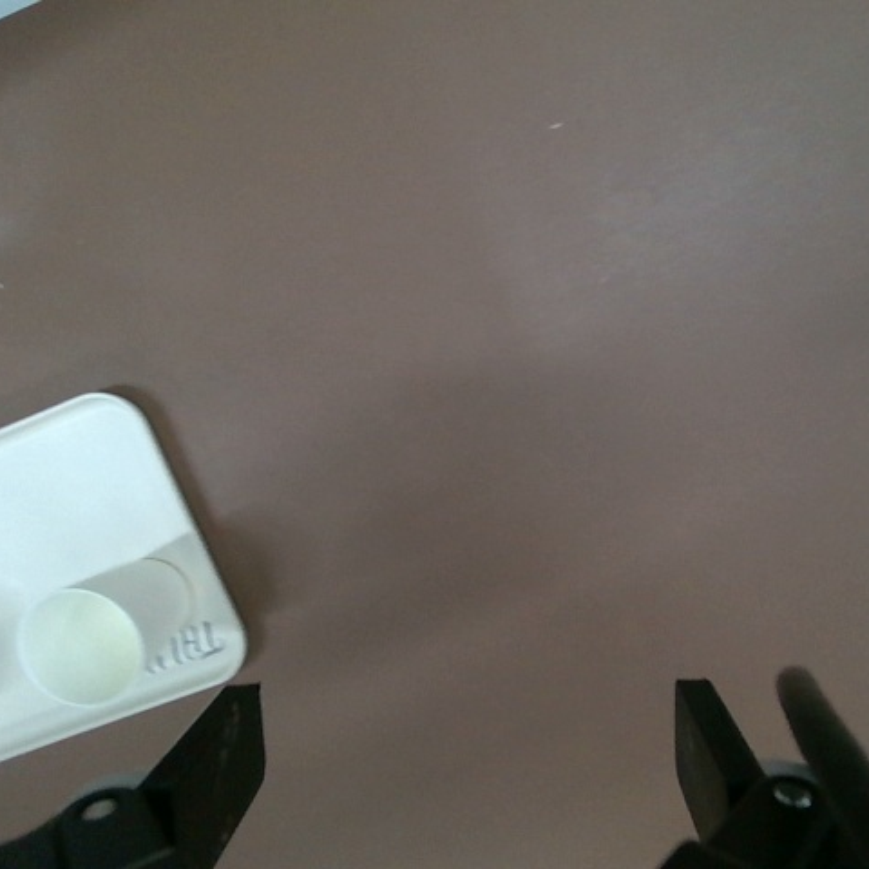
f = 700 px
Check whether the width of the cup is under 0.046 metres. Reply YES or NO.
NO

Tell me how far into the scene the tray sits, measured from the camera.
About 0.485 metres

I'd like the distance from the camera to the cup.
About 0.437 metres

